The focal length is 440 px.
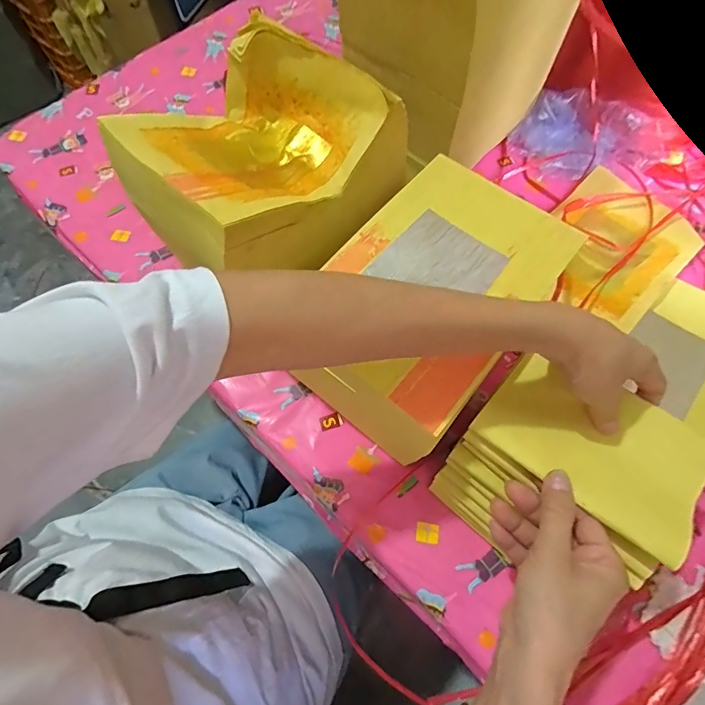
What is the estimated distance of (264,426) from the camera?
0.456 meters

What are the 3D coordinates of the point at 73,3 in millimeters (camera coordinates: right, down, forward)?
(-773, -967, 1225)

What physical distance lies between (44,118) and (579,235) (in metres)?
0.716

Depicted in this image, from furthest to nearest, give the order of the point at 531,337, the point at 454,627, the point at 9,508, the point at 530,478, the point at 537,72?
the point at 537,72
the point at 454,627
the point at 530,478
the point at 531,337
the point at 9,508

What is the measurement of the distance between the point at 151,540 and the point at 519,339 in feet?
1.571

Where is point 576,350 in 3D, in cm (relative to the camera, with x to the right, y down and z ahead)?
(14.5, -0.1, 28.7)

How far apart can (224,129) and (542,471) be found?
0.407 m

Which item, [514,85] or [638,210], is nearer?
[514,85]

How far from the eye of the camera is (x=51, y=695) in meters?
0.190

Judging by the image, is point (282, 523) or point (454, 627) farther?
point (282, 523)

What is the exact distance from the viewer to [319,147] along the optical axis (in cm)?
40.7

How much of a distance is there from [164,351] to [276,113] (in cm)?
31.1

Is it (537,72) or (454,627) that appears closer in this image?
(454,627)

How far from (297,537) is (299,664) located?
136 millimetres

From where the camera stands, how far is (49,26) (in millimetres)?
1396

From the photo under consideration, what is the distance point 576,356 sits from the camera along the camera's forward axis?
0.291 m

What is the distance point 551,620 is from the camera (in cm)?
25.9

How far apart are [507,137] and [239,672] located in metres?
0.691

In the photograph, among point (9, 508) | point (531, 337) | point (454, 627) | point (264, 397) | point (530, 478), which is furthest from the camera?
point (264, 397)

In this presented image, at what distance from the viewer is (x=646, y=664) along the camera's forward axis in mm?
367

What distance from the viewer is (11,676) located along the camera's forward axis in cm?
18.4

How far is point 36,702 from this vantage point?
0.183m

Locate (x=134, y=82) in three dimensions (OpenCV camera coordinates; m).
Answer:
(-0.324, -0.402, 0.657)
